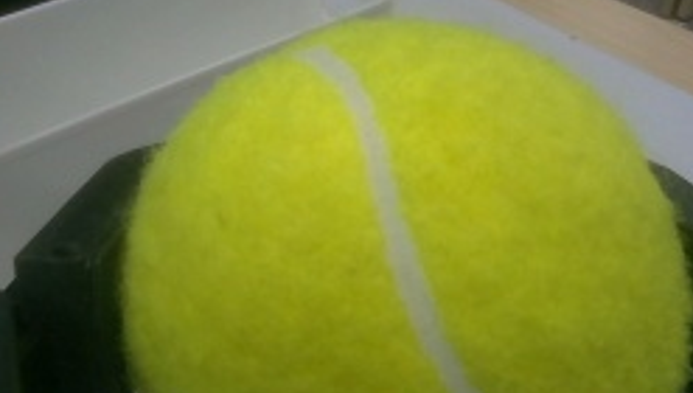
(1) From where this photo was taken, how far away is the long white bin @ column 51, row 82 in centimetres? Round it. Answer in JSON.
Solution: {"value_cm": 27}
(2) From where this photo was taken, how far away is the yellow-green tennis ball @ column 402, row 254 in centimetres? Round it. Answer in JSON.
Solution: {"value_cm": 5}
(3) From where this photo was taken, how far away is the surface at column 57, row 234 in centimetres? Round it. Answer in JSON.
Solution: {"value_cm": 7}
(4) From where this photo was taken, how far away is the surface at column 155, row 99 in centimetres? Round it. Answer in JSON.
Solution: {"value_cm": 21}
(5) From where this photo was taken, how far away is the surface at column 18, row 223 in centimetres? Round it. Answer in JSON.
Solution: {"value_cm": 21}
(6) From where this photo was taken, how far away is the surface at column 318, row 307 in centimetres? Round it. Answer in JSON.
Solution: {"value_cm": 5}
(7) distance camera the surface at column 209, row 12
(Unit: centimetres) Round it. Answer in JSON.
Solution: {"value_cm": 30}
